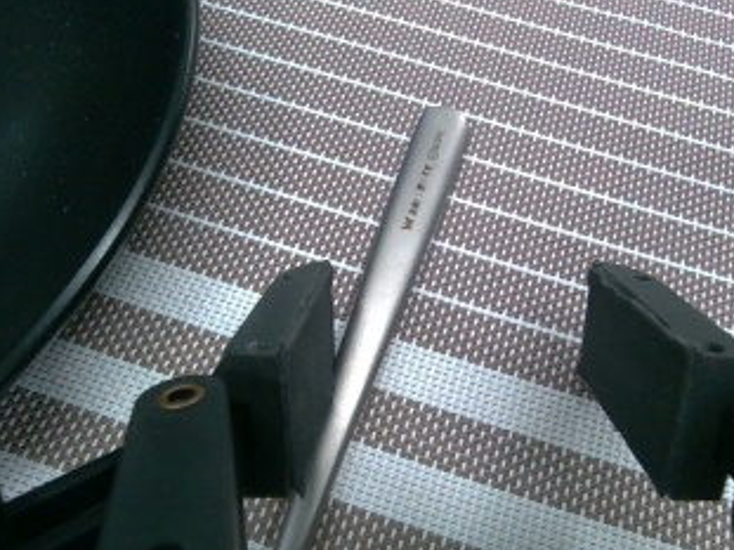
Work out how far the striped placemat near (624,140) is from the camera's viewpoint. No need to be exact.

5 inches

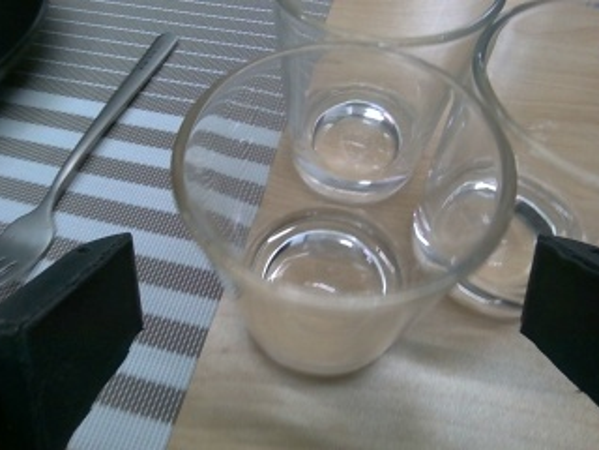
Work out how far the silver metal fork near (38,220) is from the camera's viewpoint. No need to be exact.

7 inches

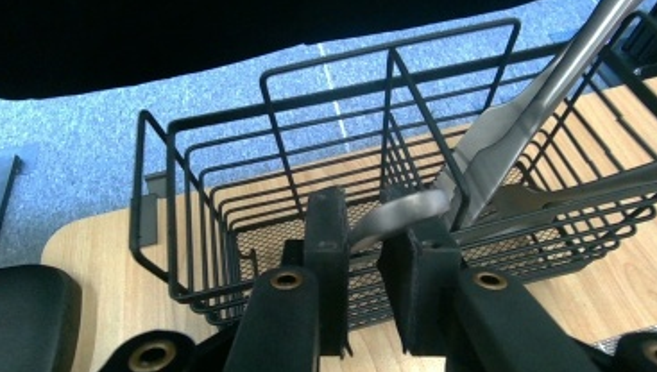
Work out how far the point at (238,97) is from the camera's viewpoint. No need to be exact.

50 inches

